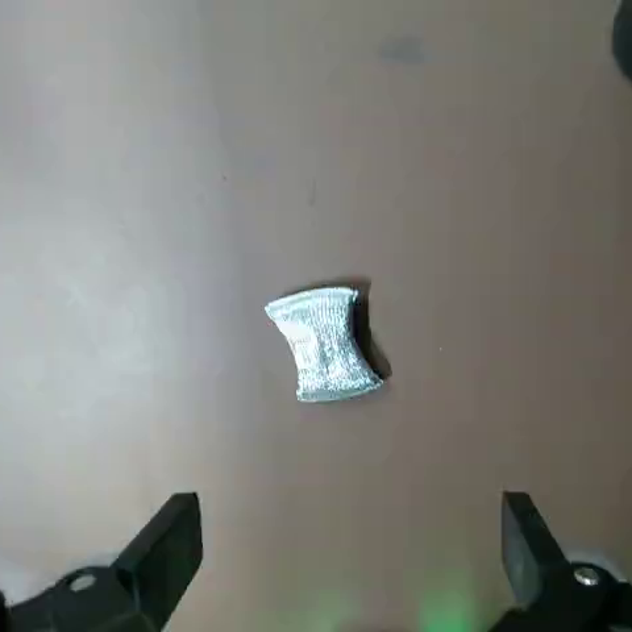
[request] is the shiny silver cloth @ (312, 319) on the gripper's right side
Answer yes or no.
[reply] no
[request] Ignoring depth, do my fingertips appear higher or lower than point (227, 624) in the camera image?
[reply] higher
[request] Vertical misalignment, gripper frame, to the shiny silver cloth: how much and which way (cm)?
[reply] 1.3 cm up
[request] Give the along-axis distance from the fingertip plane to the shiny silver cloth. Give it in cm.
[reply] 35.1 cm
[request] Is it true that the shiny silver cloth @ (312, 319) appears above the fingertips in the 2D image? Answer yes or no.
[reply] yes
